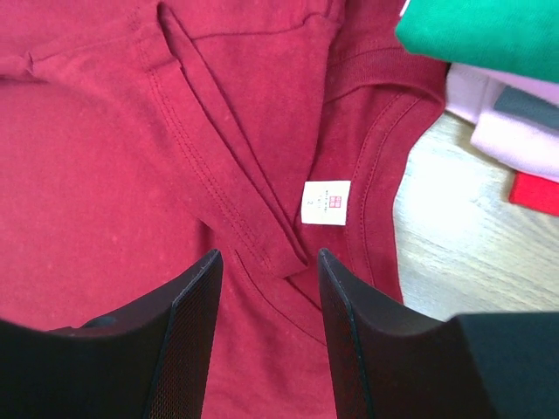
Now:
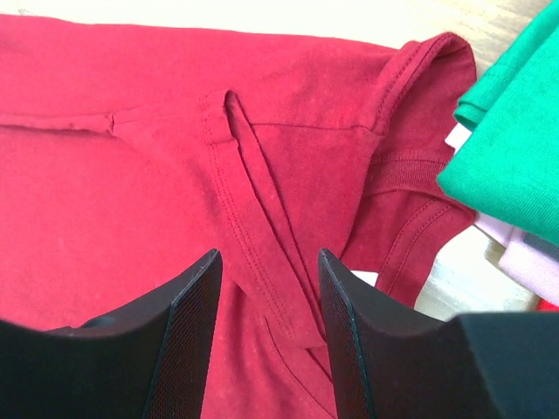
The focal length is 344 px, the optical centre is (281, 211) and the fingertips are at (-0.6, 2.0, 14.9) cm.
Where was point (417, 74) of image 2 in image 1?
out of view
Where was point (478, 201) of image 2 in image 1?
[444, 42]
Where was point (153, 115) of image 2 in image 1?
[77, 45]
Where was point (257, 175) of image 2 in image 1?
[206, 96]
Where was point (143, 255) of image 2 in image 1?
[94, 210]
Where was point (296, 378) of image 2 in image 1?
[279, 312]
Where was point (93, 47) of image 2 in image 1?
out of view
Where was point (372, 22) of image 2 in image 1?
out of view
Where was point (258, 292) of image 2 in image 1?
[226, 225]
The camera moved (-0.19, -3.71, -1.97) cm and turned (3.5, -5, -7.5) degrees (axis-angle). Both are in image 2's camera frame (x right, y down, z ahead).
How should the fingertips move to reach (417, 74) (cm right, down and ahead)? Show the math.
Same point in image 1: out of view, so can't triangulate
Depth ≈ 18.7 cm
Right of the camera = (x - centre x) × depth / focal length = (417 - 281) × 18.7 / 344 = 7.4 cm
Down from the camera = (y - centre y) × depth / focal length = (74 - 211) × 18.7 / 344 = -7.4 cm
From the fingertips = (right, down, depth) - fingertips = (7.4, -7.4, 18.7) - (-0.6, 2.0, 14.9) = (8.0, -9.4, 3.8) cm
If I closed now, would that point be between the fingertips? no
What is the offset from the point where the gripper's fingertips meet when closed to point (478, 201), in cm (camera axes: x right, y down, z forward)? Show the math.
Same point in image 1: (444, 42)
Lens distortion: small
With the camera's turn undone = (444, 42) rotated by (-3.5, 5, 7.5) degrees = (498, 85)
Parallax in y = 85 - 201 = -116 px
Pixels from centre = 85 - 211 = -126 px
Depth = (focal length × move down - pixels from centre × move ahead) / parallax = (344 × (-3.71) - (-126) × (-1.97)) / (-116) = (-1276.24 - 248.22) / (-116) = -1524.46 / (-116) = 13.1 cm
Right of the camera = (x - centre x) × depth / focal length = (478 - 281) × 13.1 / 344 = 7.5 cm
Down from the camera = (y - centre y) × depth / focal length = (201 - 211) × 13.1 / 344 = -0.4 cm
From the fingertips = (right, down, depth) - fingertips = (7.5, -0.4, 13.1) - (-0.6, 2.0, 14.9) = (8.1, -2.4, -1.8) cm
If I closed now, would that point be between the fingertips? no
